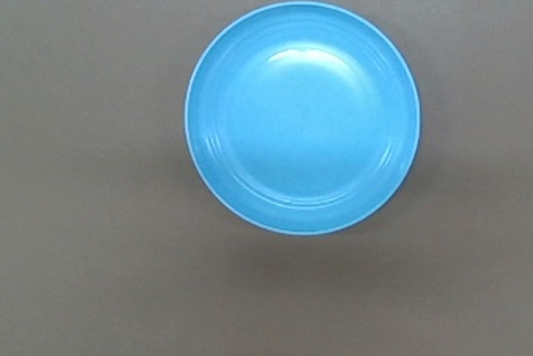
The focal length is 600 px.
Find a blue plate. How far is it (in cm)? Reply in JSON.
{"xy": [300, 100], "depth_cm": 52.1}
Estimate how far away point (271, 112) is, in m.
0.523
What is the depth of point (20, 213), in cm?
55.2
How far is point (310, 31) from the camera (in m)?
0.506
